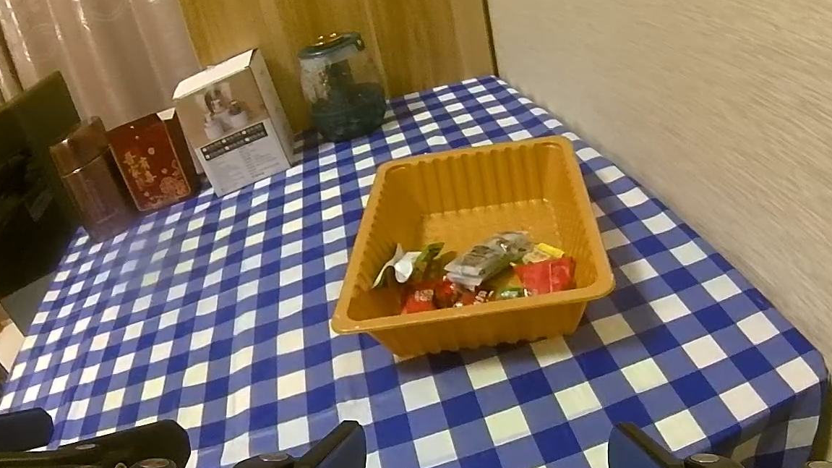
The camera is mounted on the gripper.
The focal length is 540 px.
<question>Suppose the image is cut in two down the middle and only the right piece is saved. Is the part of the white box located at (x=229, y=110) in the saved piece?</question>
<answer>no</answer>
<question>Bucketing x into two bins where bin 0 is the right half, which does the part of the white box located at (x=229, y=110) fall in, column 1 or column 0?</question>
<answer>column 1</answer>
